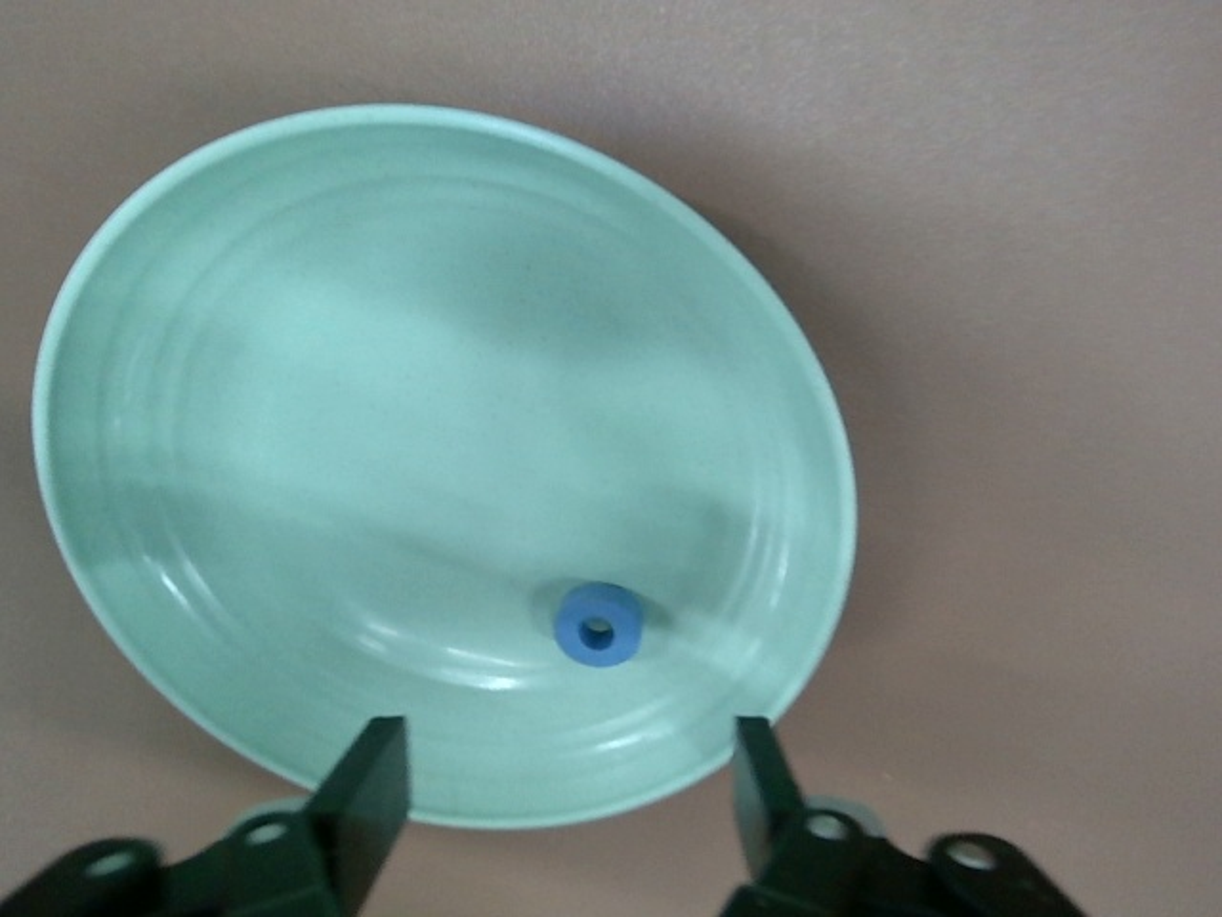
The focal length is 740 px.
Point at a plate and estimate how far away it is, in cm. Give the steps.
Pixel: (231, 383)
Opposite edges: (42, 339), (846, 590)
Span in pixels = sqrt((846 - 42)^2 + (590 - 339)^2) = 842 px
True span ≈ 19.3 cm
Distance from the camera = focal length * true span / span in pixels = 740 * 19.3 / 842 = 17.0 cm
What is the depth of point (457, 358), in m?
0.184
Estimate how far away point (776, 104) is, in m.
0.160
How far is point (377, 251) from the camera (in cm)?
17.3
